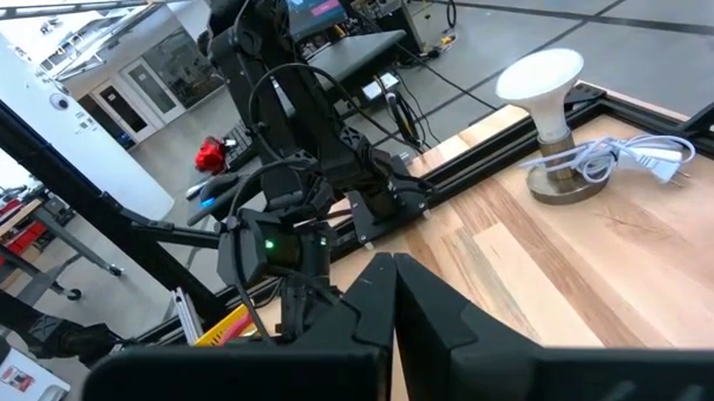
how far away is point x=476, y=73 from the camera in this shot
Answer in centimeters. About 302.6 cm.
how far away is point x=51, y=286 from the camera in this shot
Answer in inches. About 147.4 in.
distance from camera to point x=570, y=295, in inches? About 15.7 in.
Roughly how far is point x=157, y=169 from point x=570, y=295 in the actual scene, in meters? About 5.053 m.
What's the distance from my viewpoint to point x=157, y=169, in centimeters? About 466.4 cm.
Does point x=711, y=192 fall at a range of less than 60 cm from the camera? Yes.
